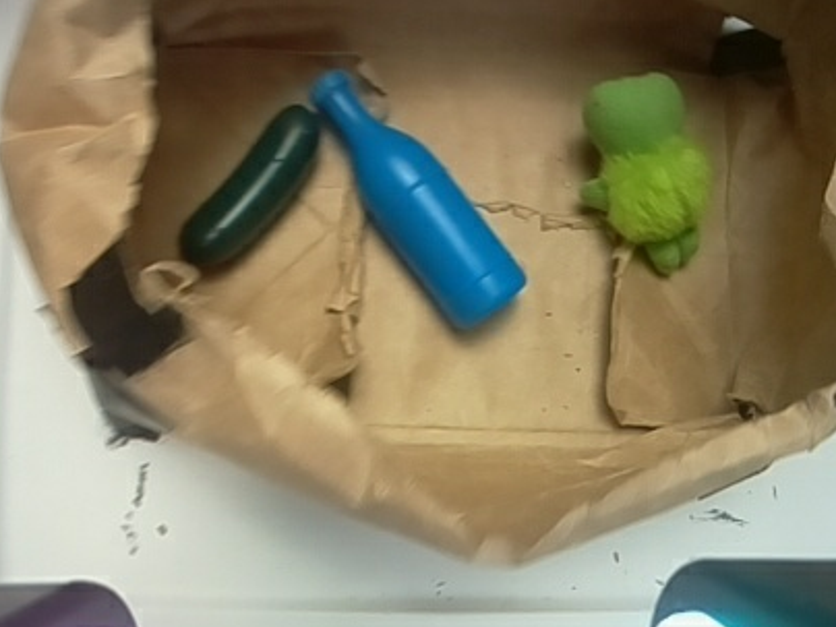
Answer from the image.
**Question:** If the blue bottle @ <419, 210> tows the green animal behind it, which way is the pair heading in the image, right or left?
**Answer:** Left.

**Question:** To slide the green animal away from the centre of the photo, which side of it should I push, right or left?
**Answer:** Left.

